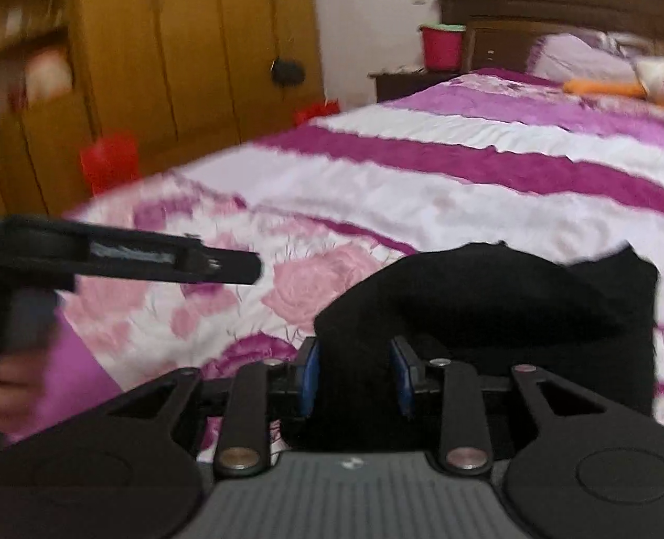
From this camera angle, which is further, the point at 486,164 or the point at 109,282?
the point at 486,164

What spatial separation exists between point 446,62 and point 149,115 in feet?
5.049

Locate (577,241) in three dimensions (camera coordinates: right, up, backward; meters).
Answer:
(0.242, 0.025, -0.330)

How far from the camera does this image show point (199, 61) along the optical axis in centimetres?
179.0

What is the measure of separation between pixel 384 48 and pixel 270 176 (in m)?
2.029

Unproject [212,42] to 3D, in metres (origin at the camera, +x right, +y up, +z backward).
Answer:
(-0.672, 1.228, -1.803)

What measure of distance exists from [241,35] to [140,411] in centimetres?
234.6

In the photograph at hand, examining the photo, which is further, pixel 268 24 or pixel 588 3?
pixel 268 24

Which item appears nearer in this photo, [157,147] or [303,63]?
[157,147]

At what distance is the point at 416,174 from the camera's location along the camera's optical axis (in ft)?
1.745

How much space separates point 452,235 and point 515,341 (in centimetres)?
20.9

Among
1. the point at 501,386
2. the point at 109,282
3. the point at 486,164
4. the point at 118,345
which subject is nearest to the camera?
the point at 501,386

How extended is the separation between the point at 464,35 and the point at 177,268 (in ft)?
6.912

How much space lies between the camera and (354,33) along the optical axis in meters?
2.216

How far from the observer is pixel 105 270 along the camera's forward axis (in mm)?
133

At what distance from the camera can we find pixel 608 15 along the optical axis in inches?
48.41

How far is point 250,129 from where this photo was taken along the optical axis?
2.199 meters

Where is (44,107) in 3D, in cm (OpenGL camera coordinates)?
(-133.4, 71.7, -130.6)

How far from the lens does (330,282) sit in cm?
34.1

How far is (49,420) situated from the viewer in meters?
0.239

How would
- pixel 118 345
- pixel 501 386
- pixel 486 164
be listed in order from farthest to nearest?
pixel 486 164 > pixel 118 345 > pixel 501 386

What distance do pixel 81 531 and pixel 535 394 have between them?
87 mm

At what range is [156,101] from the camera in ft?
5.534
